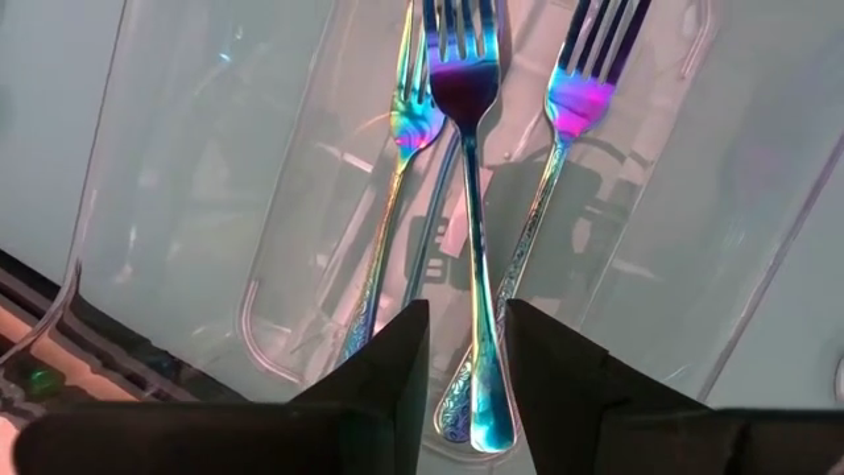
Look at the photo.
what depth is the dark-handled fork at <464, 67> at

16.1 centimeters

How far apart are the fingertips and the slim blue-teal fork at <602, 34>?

12.6 centimeters

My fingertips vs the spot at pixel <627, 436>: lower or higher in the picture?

higher

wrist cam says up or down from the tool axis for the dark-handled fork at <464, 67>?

up

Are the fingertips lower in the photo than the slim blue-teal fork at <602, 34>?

yes

